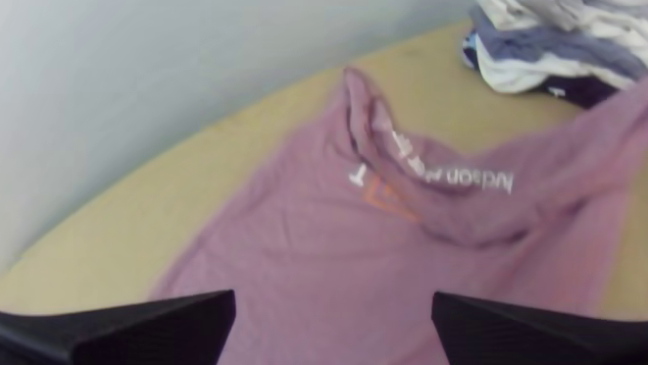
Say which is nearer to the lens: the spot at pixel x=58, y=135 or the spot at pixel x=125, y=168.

the spot at pixel x=58, y=135

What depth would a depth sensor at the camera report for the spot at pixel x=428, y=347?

about 9.6 inches

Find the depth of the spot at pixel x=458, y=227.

about 12.2 inches

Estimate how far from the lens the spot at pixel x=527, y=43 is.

about 14.3 inches

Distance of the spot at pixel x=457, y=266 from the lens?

about 11.2 inches

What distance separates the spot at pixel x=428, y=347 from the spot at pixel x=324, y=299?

about 4.0 inches

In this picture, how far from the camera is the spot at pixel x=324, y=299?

about 11.4 inches

